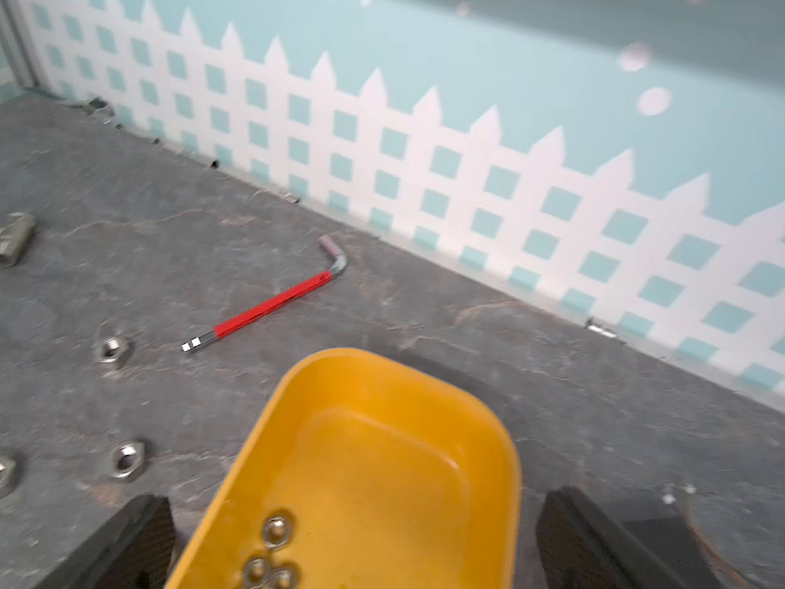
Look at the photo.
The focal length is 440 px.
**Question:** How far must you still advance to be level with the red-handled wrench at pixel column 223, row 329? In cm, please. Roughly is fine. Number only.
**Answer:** 27

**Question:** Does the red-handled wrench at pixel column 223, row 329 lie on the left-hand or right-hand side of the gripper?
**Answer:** left

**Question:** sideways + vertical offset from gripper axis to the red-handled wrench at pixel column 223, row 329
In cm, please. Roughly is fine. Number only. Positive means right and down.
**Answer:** [-12, 12]

